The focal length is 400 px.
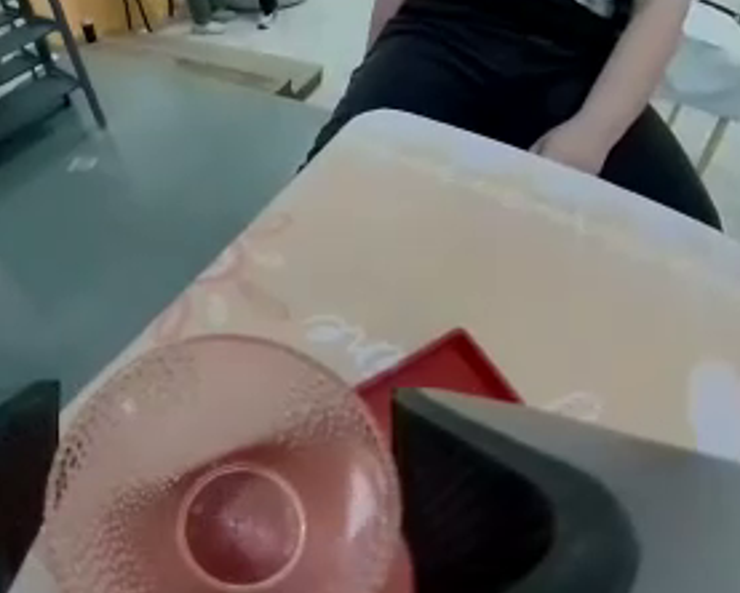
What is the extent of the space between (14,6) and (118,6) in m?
1.085

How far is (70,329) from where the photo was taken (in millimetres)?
819

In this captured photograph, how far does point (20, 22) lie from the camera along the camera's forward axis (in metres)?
0.873

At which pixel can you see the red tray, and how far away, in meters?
(452, 367), 0.214 meters

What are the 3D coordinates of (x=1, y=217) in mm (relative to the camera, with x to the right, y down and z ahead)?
(-1161, -190, 923)

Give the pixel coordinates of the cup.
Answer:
(174, 559)

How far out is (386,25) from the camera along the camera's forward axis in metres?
0.627

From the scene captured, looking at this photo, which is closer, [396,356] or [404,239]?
[396,356]

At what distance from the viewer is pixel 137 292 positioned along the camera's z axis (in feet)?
2.962

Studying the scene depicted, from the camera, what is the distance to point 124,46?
5.474 feet

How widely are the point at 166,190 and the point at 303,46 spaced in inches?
61.85

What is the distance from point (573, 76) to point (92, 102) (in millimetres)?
1444

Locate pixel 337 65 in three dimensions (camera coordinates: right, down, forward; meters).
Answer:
(-0.116, -1.261, 2.016)

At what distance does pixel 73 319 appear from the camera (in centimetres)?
83.3

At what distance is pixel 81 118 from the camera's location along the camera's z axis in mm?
1227

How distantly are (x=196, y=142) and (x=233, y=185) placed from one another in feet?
0.927

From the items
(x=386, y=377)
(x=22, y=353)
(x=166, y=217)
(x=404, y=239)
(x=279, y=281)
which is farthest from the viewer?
(x=166, y=217)

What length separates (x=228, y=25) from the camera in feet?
7.132
